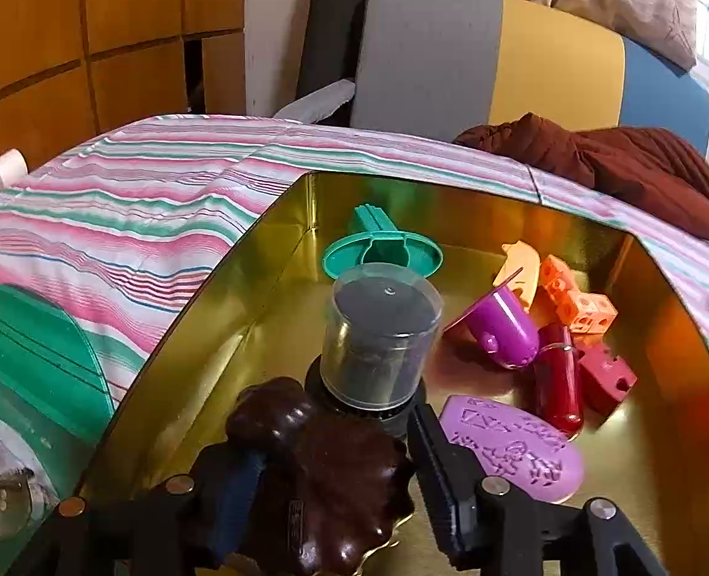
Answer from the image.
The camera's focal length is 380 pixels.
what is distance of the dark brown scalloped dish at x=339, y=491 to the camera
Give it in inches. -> roughly 3.5 inches
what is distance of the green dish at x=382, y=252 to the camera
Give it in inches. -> roughly 9.2 inches
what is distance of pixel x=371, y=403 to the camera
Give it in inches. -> roughly 5.6 inches
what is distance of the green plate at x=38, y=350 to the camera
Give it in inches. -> roughly 7.0 inches
